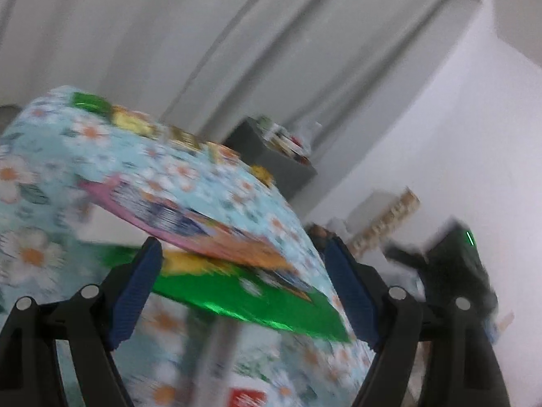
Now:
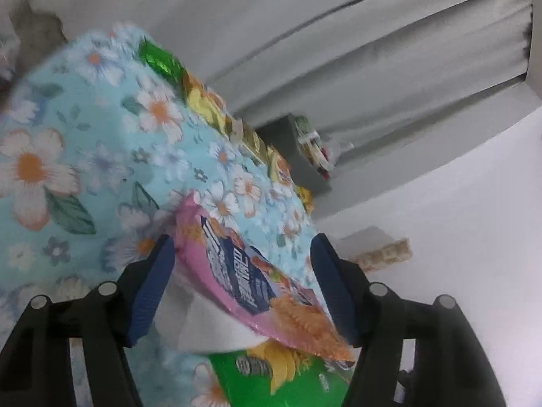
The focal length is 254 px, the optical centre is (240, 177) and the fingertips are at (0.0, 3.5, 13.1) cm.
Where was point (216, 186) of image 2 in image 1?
[145, 171]
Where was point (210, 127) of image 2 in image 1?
[138, 135]
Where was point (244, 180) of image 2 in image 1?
[177, 165]
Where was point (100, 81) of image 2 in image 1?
[44, 123]
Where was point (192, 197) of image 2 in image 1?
[118, 176]
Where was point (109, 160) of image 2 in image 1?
[55, 164]
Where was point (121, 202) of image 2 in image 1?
[66, 185]
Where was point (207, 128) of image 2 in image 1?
[135, 137]
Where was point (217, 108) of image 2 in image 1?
[141, 121]
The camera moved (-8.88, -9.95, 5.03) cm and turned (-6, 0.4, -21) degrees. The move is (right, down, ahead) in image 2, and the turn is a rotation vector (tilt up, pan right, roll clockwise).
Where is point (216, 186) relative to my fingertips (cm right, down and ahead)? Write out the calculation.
Same point in image 1: (145, 171)
Lens distortion: small
Without the rotation = (145, 171) rotated by (6, -0.4, 21) degrees = (155, 110)
Parallax in y = 110 - 186 = -76 px
Pixels from centre = 110 - 177 = -67 px
Depth = (focal length * move down - pixels from centre * move ahead) / parallax = (254 * (-9.95) - (-67) * 5.03) / (-76) = (-2527.3 - (-337.01)) / (-76) = -2190.29 / (-76) = 28.8 cm
Right of the camera = (x - centre x) * depth / focal length = (216 - 240) * 28.8 / 254 = -2.7 cm
Down from the camera = (y - centre y) * depth / focal length = (186 - 177) * 28.8 / 254 = 1.0 cm
From the fingertips = (right, down, depth) - fingertips = (-2.7, 1.0, 28.8) - (0.0, 3.5, 13.1) = (-2.7, -2.5, 15.7) cm
Between the fingers? no
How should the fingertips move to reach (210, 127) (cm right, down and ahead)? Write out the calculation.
Same point in image 1: (138, 135)
Lens distortion: too large to triangulate
Depth by eye: about 32.8 cm
Right of the camera: about -4.0 cm
Down from the camera: about -6.6 cm
From the fingertips = (right, down, depth) - fingertips = (-4.0, -6.6, 32.8) - (0.0, 3.5, 13.1) = (-4.0, -10.1, 19.7) cm
Between the fingers? no
